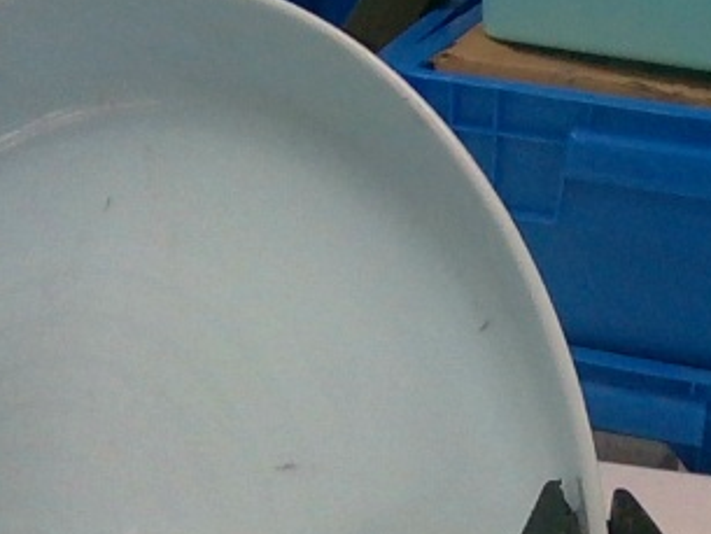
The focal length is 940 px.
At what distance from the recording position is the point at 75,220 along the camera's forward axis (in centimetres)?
15.0

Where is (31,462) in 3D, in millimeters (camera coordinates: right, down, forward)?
(-47, 29, 144)

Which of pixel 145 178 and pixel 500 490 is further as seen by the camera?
pixel 145 178

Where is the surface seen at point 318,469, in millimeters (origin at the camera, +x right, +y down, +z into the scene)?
(-5, 26, 122)

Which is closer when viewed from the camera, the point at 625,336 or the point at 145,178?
the point at 145,178

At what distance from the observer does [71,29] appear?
140mm

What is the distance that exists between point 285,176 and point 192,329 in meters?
0.03

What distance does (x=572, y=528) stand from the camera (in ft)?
0.28

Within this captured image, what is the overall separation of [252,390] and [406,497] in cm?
2.8

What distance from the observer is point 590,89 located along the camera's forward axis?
20.76 inches

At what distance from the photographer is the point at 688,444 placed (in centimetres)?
54.9

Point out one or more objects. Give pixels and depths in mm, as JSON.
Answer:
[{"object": "blue tray", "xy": [693, 250], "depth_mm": 515}]

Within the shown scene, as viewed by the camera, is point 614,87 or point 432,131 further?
point 614,87

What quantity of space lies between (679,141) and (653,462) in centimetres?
21.5

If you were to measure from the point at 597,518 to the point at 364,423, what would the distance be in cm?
4.1

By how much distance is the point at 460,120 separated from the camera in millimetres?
533

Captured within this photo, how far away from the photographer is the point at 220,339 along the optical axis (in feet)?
0.44

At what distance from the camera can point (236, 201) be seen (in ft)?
0.45
